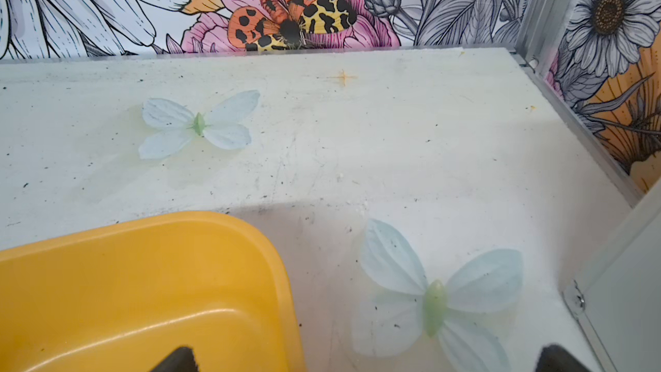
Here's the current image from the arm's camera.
How far does the camera sit from the yellow tray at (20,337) in inches? 6.3 inches
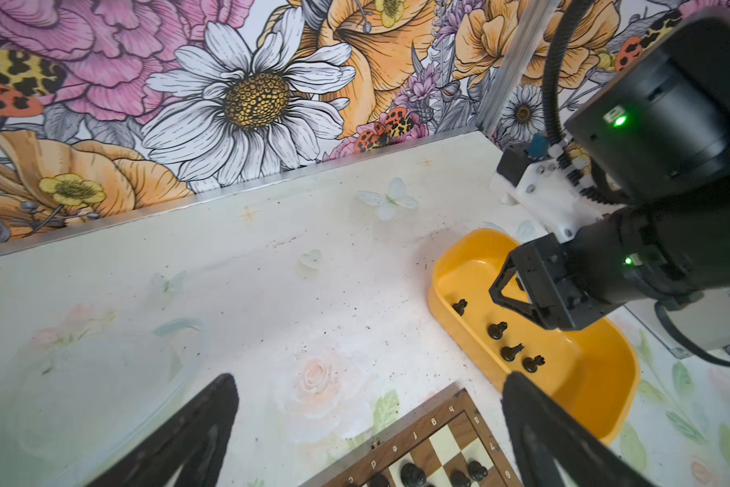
How far does the camera sit from the board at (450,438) in inches? 11.8 inches
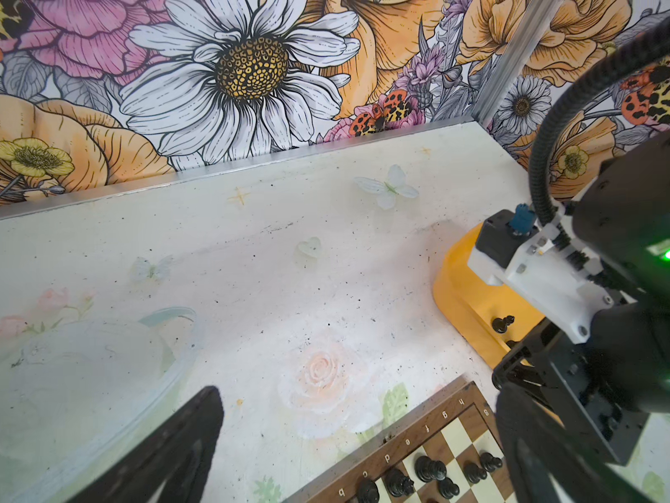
How far does the camera sit from the board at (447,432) in inches? 11.9 inches
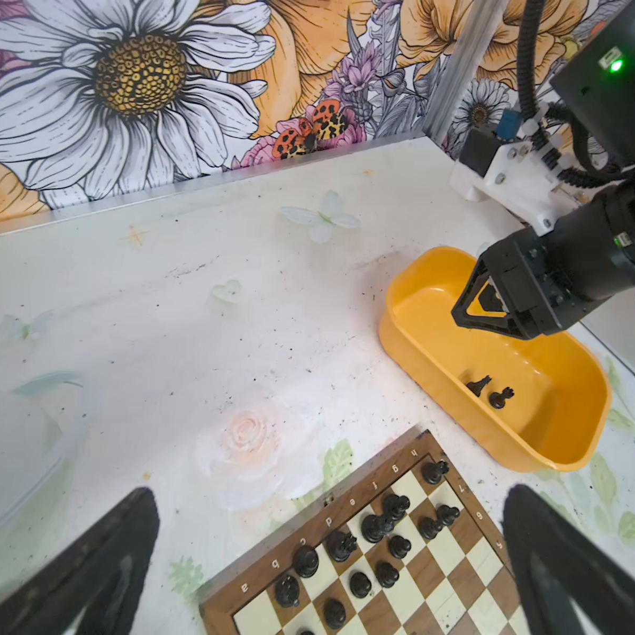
How far does the camera sit from the board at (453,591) in inches? 11.6 inches
